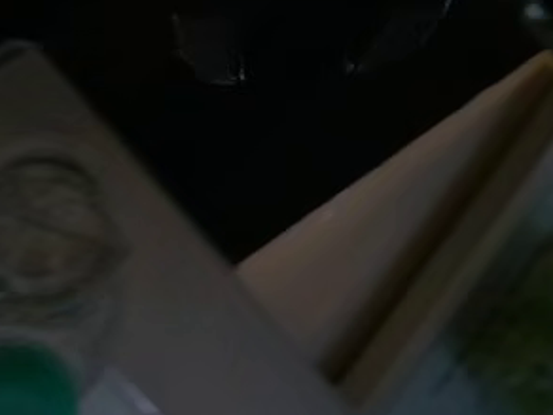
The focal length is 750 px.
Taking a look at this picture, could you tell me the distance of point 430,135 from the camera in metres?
0.725

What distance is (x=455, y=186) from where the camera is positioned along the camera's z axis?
0.746m

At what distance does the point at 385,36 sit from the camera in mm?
101

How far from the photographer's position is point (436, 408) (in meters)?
0.669

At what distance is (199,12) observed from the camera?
0.281 ft

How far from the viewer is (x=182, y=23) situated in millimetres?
88

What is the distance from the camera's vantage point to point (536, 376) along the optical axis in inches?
24.29

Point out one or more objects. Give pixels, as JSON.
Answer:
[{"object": "green cap", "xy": [6, 414]}]
